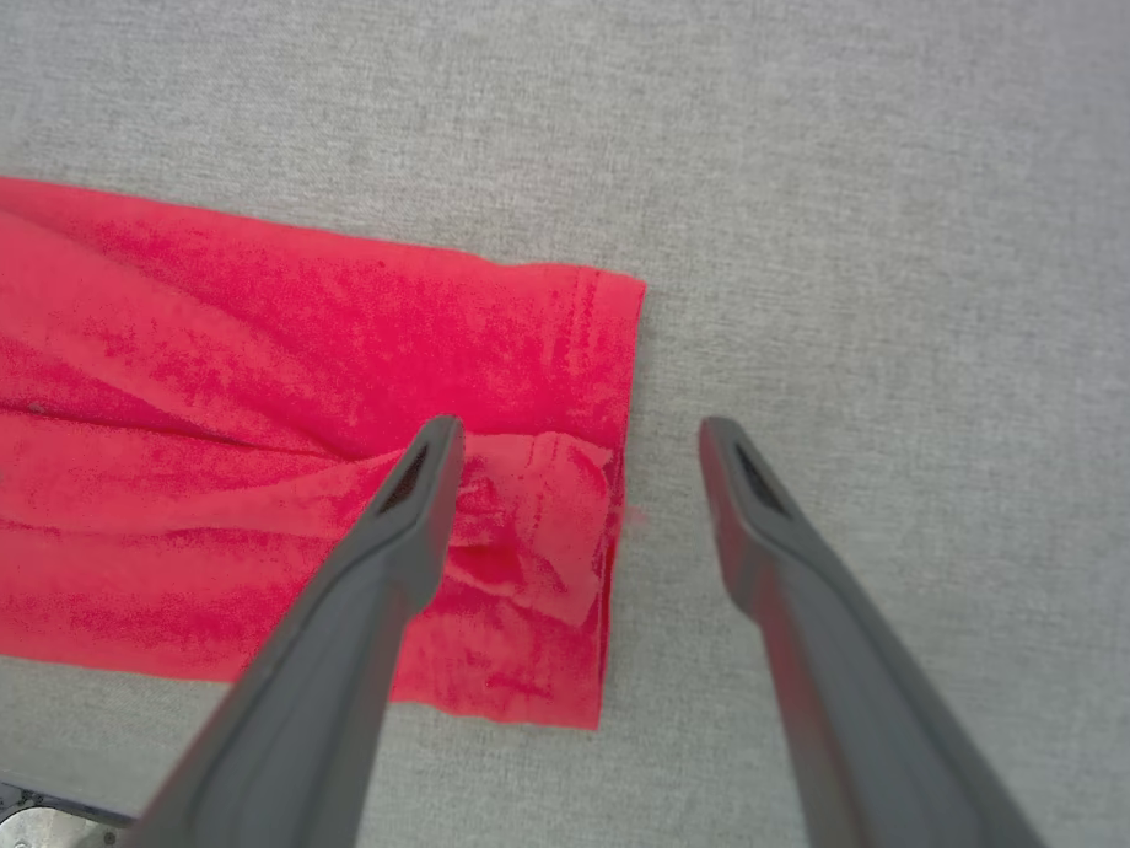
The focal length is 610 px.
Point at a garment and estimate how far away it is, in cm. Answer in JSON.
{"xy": [117, 382], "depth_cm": 15.6}
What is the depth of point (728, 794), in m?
0.164
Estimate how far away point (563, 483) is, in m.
0.149
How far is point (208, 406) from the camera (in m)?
0.156
